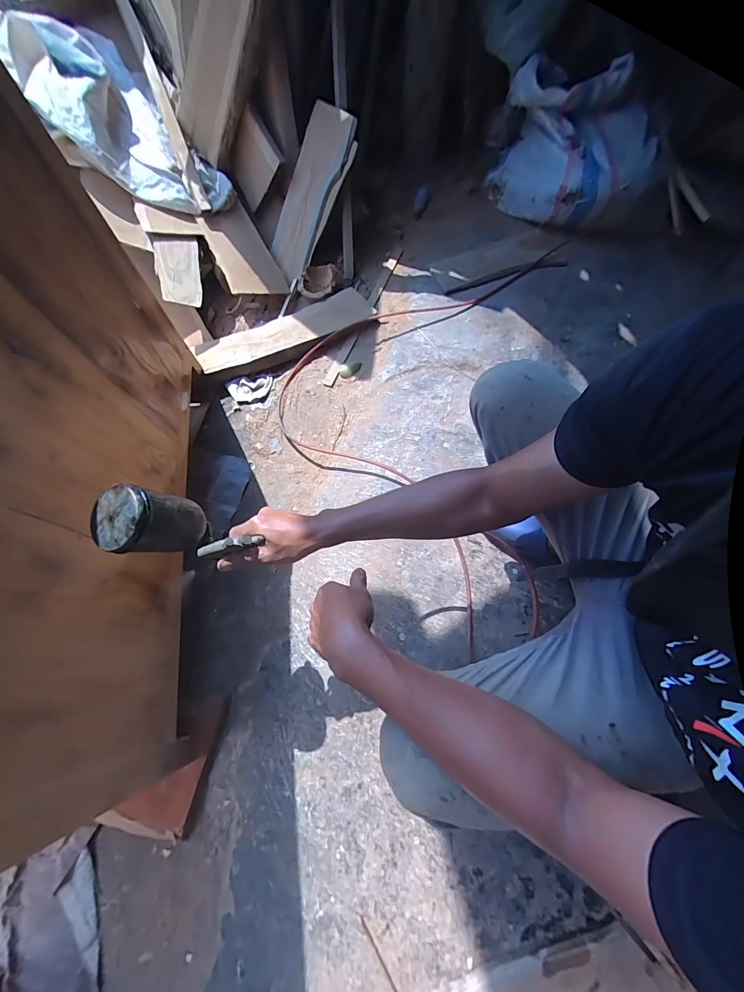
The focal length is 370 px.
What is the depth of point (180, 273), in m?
1.058
